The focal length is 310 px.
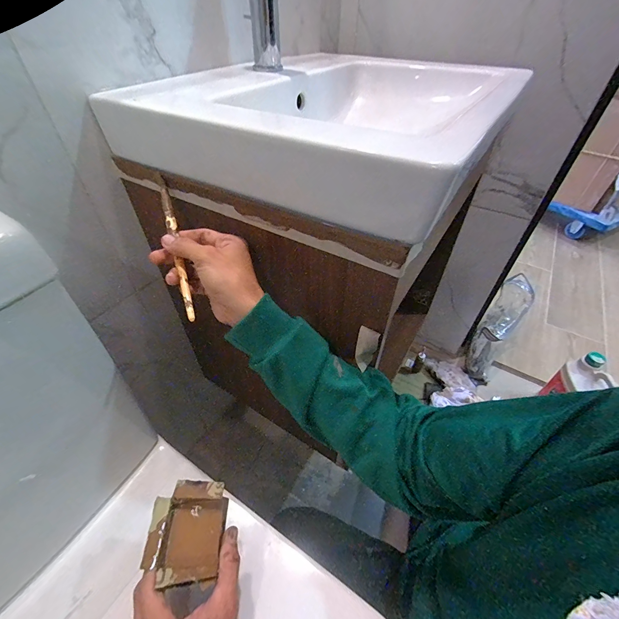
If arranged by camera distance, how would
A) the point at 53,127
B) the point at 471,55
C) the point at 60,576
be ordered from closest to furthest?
the point at 53,127 < the point at 60,576 < the point at 471,55

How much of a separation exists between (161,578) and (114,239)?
440 millimetres

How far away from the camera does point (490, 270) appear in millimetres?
956

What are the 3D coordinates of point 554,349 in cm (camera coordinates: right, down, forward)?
(92.3, 15.1, 116.3)

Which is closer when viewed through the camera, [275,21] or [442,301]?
[275,21]

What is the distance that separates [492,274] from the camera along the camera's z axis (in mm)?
963

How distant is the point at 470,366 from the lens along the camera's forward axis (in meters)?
1.09

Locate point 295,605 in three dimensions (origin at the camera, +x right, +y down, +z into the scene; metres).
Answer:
(-0.016, 0.337, 0.352)

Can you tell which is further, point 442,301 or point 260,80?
point 442,301

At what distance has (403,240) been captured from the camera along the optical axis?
0.888ft

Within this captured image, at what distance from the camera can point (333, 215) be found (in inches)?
11.27

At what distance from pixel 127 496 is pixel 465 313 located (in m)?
1.04

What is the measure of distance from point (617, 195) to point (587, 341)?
3.284ft

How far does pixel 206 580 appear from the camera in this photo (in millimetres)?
295

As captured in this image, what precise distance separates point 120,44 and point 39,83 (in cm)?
11.6

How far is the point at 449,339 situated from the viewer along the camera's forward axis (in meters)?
1.13

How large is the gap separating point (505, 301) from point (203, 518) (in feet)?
3.97

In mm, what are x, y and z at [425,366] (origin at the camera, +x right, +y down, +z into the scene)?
(411, 200, 1094)

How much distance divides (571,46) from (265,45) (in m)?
0.55

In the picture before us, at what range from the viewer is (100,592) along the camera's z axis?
1.284 ft

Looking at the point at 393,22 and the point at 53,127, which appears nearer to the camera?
the point at 53,127

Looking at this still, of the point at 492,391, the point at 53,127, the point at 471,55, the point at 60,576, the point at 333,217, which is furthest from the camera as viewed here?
the point at 492,391

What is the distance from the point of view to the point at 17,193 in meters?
0.36
